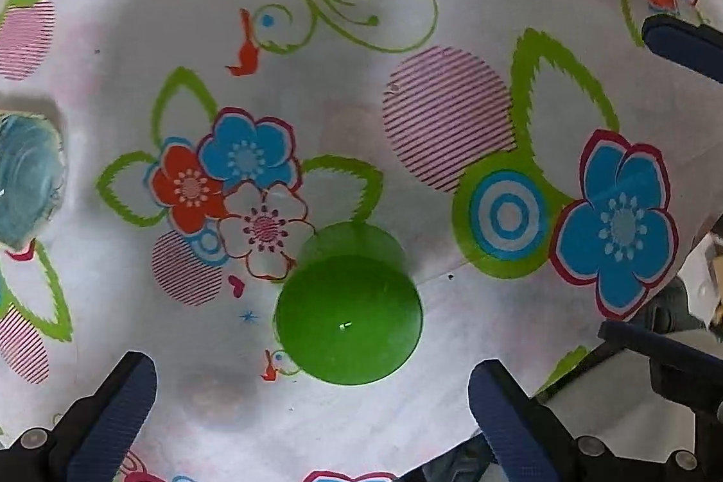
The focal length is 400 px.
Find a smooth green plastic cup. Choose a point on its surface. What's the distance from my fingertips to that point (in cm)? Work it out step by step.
Where the fingertips would meet: pixel (308, 349), depth ≈ 13.1 cm
Smooth green plastic cup: pixel (350, 309), depth ≈ 12.4 cm
Forward = object depth − fingertip depth = 12.4 − 13.1 = -0.7 cm
Right of the fingertips ≈ 1.3 cm
Down from the fingertips ≈ -1.5 cm
Distance = √(forward² + right² + down²) = √((-0.7)² + 1.3² + (-1.5)²) = 2.1 cm
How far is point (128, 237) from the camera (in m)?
0.178
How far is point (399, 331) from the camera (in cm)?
12.5
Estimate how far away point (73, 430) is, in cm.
7.3
